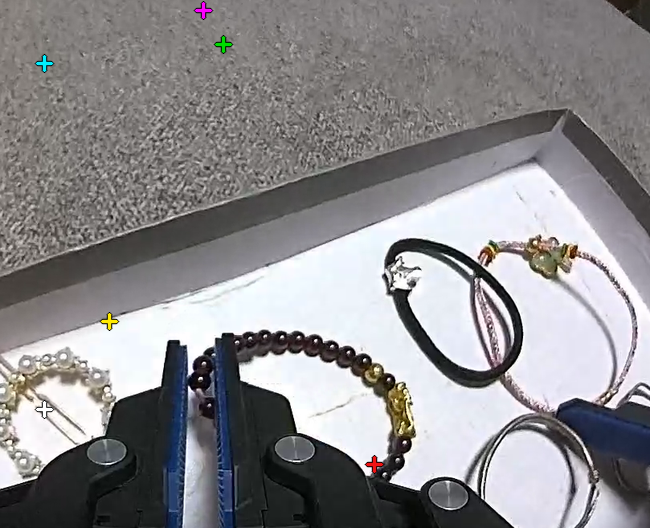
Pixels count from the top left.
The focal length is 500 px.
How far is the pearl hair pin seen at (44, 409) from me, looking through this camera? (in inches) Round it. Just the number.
5
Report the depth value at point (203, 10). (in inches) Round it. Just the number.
11
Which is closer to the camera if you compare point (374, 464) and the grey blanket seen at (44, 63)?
point (374, 464)
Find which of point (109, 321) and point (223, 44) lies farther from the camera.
point (223, 44)
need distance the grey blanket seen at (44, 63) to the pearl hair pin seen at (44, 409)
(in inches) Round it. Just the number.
7
